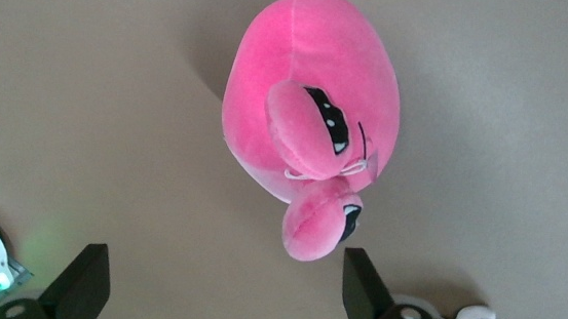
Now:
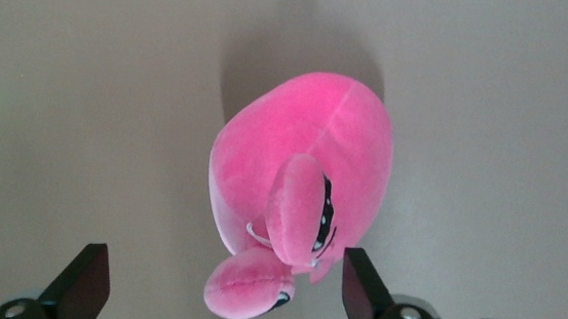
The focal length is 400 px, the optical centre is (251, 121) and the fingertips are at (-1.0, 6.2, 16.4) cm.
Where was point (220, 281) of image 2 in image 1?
[288, 232]
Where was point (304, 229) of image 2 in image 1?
[312, 141]
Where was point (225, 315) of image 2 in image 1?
[313, 257]
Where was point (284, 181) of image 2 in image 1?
[270, 114]
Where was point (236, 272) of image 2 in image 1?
[295, 215]
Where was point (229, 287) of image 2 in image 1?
[298, 231]
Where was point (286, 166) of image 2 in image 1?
[267, 102]
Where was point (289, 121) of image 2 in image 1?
[259, 66]
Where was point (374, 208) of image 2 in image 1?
[387, 84]
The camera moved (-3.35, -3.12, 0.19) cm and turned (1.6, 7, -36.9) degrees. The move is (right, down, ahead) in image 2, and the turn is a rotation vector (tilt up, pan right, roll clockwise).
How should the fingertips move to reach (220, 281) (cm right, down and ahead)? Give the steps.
Same point in image 1: (288, 232)
Lens distortion: small
Without the rotation = (288, 232) rotated by (-1.6, -7, 36.9) degrees = (164, 229)
Parallax in x = 164 - 220 = -56 px
Pixels from centre = 164 - 251 = -87 px
Depth = (focal length * move right - pixels from centre * move ahead) / parallax = (400 * (-3.35) - (-87) * 0.19) / (-56) = (-1340 - (-16.53)) / (-56) = -1323.47 / (-56) = 23.6 cm
Right of the camera = (x - centre x) * depth / focal length = (220 - 251) * 23.6 / 400 = -1.8 cm
Down from the camera = (y - centre y) * depth / focal length = (281 - 121) * 23.6 / 400 = 9.4 cm
From the fingertips = (right, down, depth) - fingertips = (-1.8, 9.4, 23.6) - (-1.0, 6.2, 16.4) = (-0.8, 3.2, 7.2) cm
Is that point where the fingertips would close? no
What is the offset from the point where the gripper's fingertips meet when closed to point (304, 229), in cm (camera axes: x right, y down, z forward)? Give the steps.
Same point in image 1: (312, 141)
Lens distortion: small
Without the rotation = (312, 141) rotated by (-1.6, -7, 36.9) degrees = (239, 169)
Parallax in x = 239 - 304 = -65 px
Pixels from centre = 239 - 251 = -12 px
Depth = (focal length * move right - pixels from centre * move ahead) / parallax = (400 * (-3.35) - (-12) * 0.19) / (-65) = (-1340 - (-2.28)) / (-65) = -1337.72 / (-65) = 20.6 cm
Right of the camera = (x - centre x) * depth / focal length = (304 - 251) * 20.6 / 400 = 2.7 cm
Down from the camera = (y - centre y) * depth / focal length = (229 - 121) * 20.6 / 400 = 5.6 cm
From the fingertips = (right, down, depth) - fingertips = (2.7, 5.6, 20.6) - (-1.0, 6.2, 16.4) = (3.7, -0.6, 4.2) cm
Is that point where the fingertips would close? no
